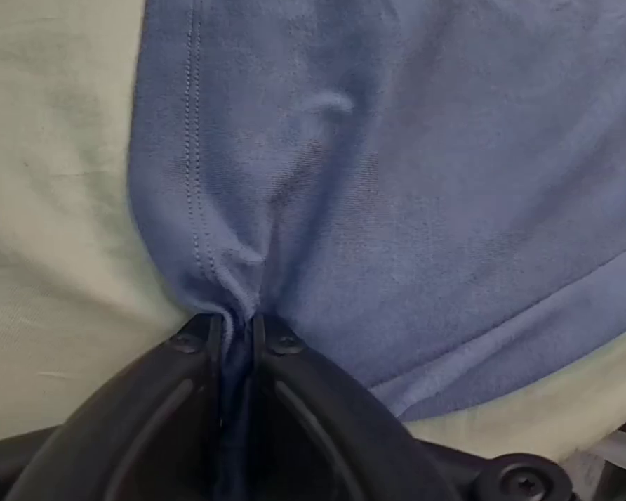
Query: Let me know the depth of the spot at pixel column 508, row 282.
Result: 6.4 in
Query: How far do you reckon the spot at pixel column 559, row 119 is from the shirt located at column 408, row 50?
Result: 3.7 in
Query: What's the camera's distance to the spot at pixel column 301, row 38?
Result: 6.0 in
